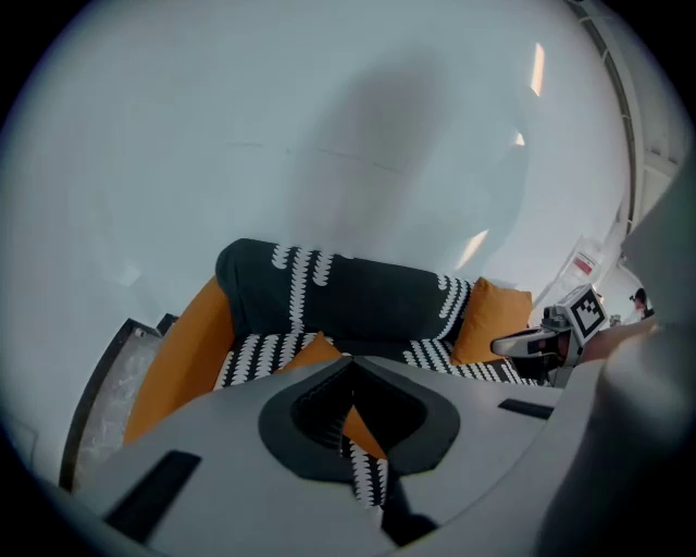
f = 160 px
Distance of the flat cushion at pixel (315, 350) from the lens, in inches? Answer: Estimated at 17.1 inches.
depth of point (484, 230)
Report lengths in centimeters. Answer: Somewhere near 52.0 centimeters.
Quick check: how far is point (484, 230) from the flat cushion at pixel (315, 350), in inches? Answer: Around 29.0 inches.
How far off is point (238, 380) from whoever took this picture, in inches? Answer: Point (238, 380) sits about 14.6 inches away.
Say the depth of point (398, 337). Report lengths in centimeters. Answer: Close to 64.6 centimeters.
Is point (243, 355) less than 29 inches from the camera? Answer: yes
